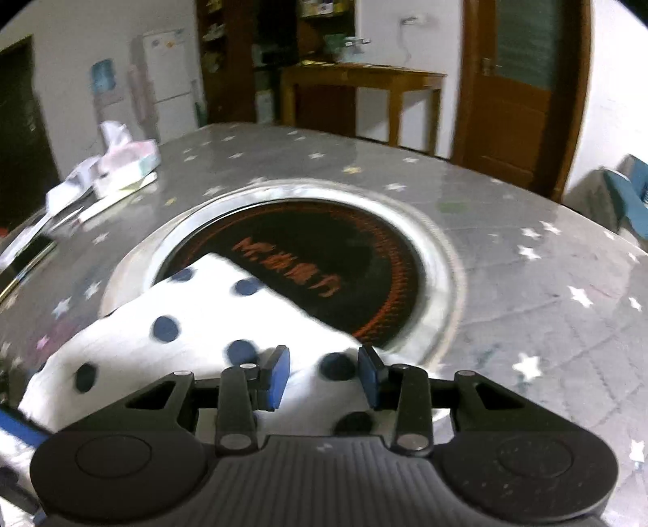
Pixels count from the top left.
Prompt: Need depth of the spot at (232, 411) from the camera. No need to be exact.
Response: Roughly 0.07 m

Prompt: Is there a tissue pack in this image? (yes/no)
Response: Yes

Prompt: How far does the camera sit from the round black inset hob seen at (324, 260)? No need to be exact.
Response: Roughly 0.26 m

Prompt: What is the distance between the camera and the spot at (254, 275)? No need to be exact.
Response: Roughly 0.25 m

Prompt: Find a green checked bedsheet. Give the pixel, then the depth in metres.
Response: Not in this picture

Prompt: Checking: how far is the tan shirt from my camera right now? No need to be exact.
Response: No tan shirt in this image

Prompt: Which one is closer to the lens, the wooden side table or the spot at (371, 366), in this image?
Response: The spot at (371, 366)

